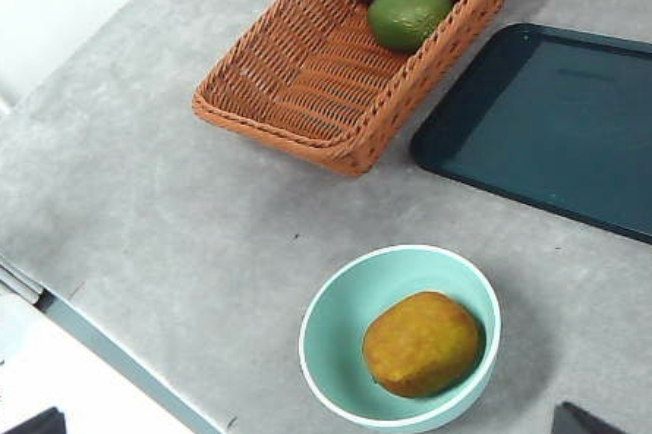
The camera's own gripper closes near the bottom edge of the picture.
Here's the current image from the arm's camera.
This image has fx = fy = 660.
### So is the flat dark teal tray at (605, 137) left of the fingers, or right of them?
right

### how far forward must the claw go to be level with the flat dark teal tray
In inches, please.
~14.4 in

